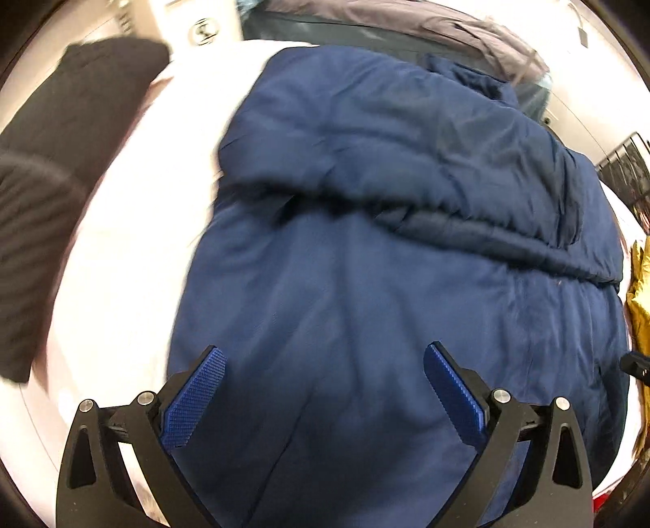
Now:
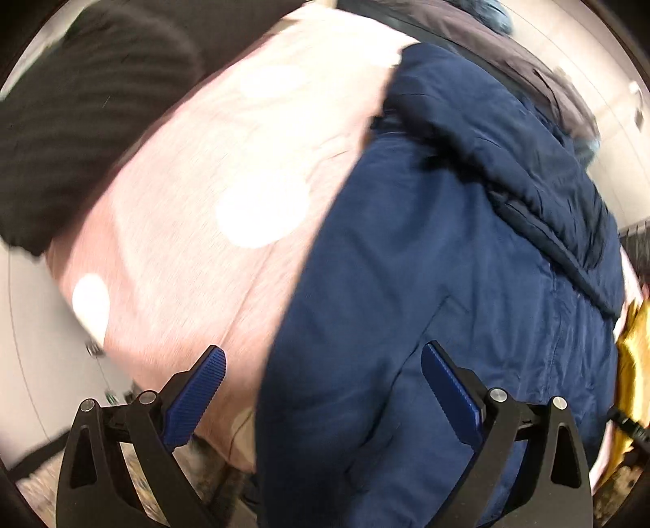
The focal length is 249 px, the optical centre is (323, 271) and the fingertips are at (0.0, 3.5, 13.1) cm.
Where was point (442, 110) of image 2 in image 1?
[271, 143]
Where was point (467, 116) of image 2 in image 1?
[326, 126]
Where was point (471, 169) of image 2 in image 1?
[336, 200]
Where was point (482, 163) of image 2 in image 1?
[341, 188]
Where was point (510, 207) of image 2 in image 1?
[414, 222]
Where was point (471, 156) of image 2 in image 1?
[321, 187]
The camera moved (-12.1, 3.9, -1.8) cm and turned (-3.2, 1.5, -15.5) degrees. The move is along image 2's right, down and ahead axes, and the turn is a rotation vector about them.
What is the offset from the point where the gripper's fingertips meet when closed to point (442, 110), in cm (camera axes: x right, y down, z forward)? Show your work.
Same point in image 1: (271, 143)
Lens distortion: too large to triangulate
Estimated depth: about 16.7 cm
Right of the camera: about 10.5 cm
Down from the camera: about -14.3 cm
From the fingertips = (right, down, depth) - fingertips = (10.5, -14.3, 16.7) - (0.0, 3.5, 13.1) = (10.5, -17.8, 3.6) cm
Between the fingers? no
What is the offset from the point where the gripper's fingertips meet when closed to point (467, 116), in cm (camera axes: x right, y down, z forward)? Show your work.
Same point in image 1: (326, 126)
Lens distortion: too large to triangulate
Estimated depth: about 17.9 cm
Right of the camera: about 14.2 cm
Down from the camera: about -15.4 cm
From the fingertips = (right, down, depth) - fingertips = (14.2, -15.4, 17.9) - (0.0, 3.5, 13.1) = (14.2, -18.9, 4.8) cm
Between the fingers? no
